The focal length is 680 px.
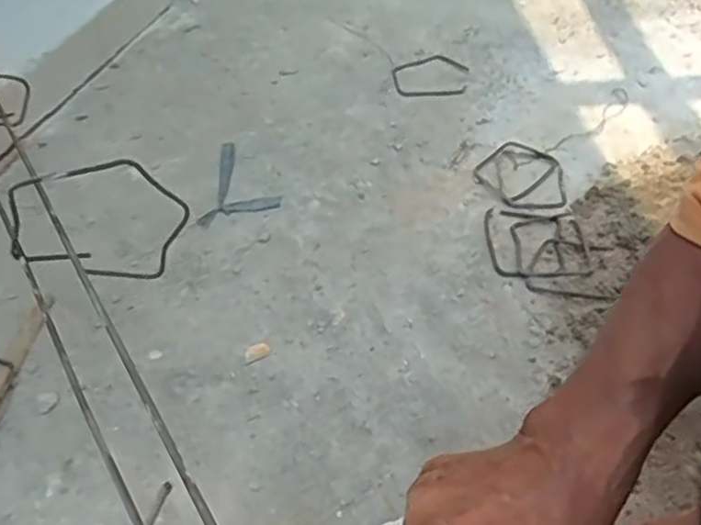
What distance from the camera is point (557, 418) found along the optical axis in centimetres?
32.1

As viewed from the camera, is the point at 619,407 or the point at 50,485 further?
the point at 50,485

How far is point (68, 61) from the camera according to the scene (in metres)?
0.973

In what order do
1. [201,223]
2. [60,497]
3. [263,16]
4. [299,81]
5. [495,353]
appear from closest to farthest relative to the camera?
1. [60,497]
2. [495,353]
3. [201,223]
4. [299,81]
5. [263,16]

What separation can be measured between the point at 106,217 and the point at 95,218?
12 mm

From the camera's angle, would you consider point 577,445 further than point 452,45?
No

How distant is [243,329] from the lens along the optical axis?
0.679 meters

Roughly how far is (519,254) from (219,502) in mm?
408

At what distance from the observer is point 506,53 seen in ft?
3.494

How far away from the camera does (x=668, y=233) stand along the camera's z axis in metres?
0.378

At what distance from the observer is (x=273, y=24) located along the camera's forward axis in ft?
3.825

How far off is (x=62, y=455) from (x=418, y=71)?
0.733 metres

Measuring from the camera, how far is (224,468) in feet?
1.872

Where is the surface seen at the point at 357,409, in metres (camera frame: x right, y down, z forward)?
(0.007, 0.132, 0.610)

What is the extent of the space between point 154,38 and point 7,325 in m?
0.616

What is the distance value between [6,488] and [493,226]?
1.810 ft

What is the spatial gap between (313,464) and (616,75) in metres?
0.776

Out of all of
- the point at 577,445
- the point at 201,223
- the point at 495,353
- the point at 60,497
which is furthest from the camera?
the point at 201,223

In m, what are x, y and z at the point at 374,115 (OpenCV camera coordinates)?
(0.033, -0.205, 0.945)

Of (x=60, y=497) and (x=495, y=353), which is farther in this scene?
(x=495, y=353)

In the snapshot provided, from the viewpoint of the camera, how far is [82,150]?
90.0 cm

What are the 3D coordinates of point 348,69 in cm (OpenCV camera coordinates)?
(-0.3, -29.7, 104.6)

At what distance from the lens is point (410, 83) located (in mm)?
1004
